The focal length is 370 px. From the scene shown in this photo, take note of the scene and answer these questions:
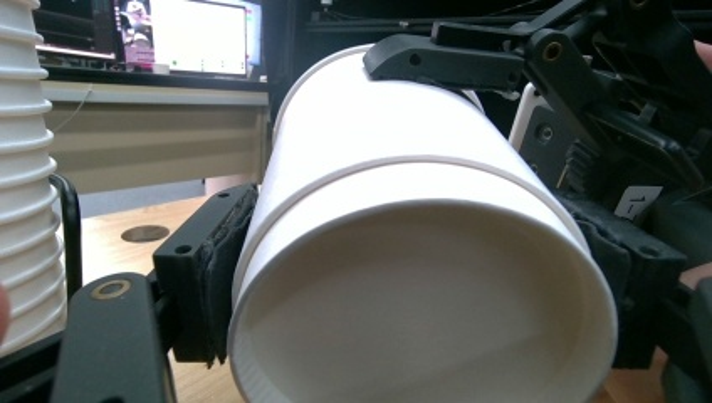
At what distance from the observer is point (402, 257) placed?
0.074 meters

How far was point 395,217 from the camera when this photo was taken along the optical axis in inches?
2.77

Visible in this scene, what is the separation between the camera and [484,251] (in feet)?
0.240

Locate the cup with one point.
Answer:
(403, 209)

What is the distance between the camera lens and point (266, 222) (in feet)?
0.229

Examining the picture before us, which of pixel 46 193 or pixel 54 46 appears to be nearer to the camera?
pixel 46 193

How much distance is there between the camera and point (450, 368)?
0.082 m

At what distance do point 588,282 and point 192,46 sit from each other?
2175 mm

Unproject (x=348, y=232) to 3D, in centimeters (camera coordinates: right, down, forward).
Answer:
(-0.1, 0.6, 7.1)

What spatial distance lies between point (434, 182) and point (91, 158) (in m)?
1.682

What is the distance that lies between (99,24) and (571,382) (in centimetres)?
210.6

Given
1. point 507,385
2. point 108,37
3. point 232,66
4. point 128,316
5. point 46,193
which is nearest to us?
point 128,316

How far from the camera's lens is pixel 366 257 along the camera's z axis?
0.242 feet

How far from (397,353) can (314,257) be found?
2.9 cm

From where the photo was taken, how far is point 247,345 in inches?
3.05

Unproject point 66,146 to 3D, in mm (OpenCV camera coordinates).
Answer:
(-1052, -199, 1316)

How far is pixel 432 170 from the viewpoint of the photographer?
6.5 centimetres

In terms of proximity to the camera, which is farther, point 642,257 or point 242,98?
point 242,98
